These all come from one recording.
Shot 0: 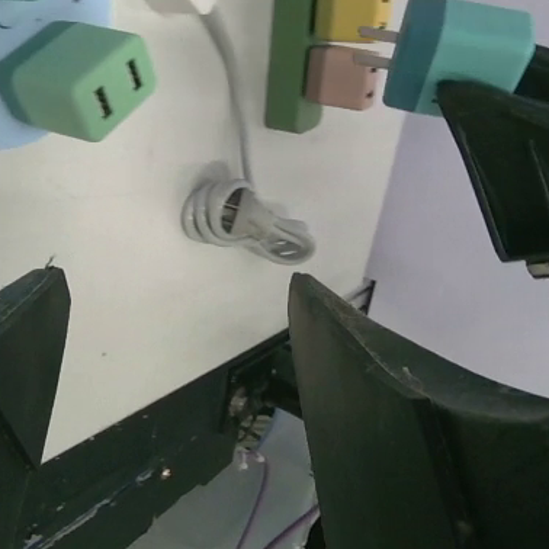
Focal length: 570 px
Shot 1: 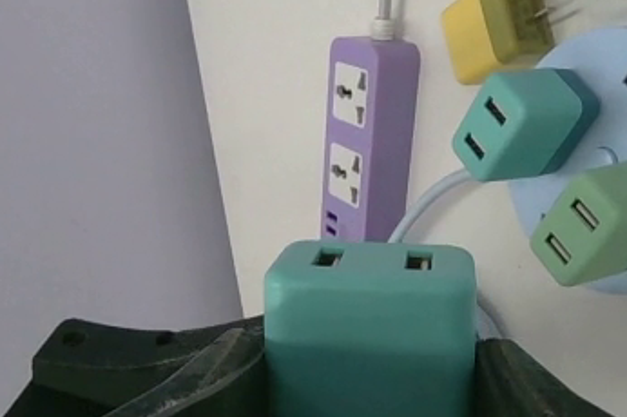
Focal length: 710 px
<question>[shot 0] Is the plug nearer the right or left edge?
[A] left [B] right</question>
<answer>A</answer>
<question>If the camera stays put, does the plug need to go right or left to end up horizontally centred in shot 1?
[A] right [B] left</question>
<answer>B</answer>
